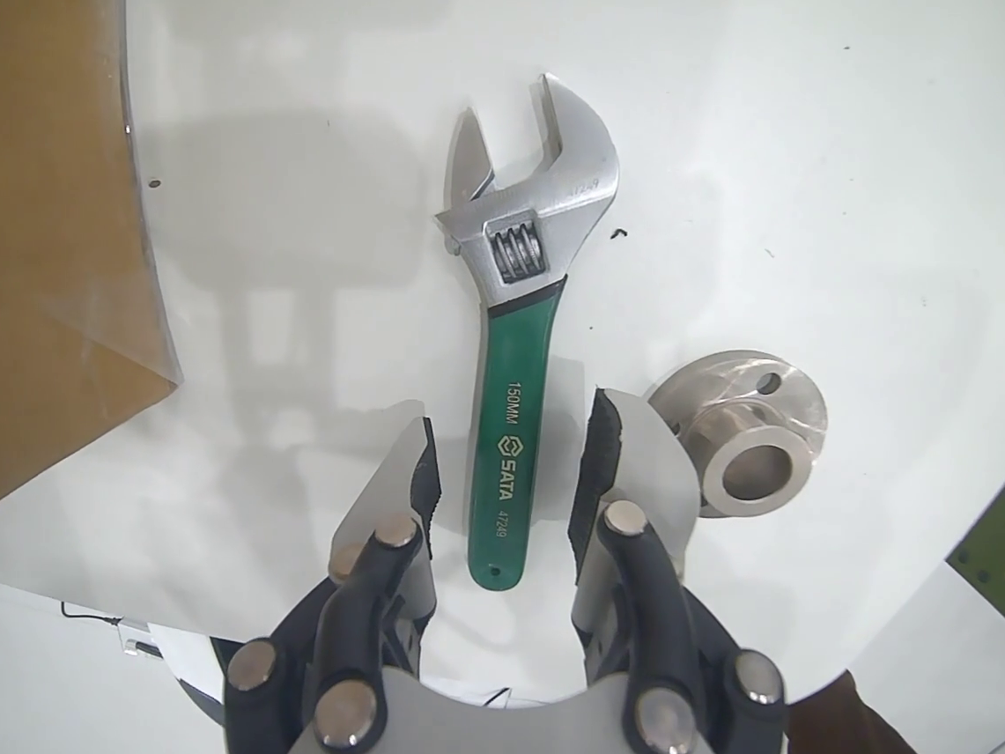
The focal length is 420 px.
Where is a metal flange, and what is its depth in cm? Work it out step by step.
Location: (748, 436)
Edges: (715, 354), (783, 504)
Size in the image = √((783 − 715)² + (504 − 354)²) = 165 px
Physical size ≈ 4.7 cm
Distance from the camera = focal length × physical size ÷ size in the image = 420 × 4.7 ÷ 165 = 12.0 cm
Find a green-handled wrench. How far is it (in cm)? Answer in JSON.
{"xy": [518, 269], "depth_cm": 10.8}
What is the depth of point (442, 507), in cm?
15.4
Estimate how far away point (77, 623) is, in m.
1.13
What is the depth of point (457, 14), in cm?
8.8
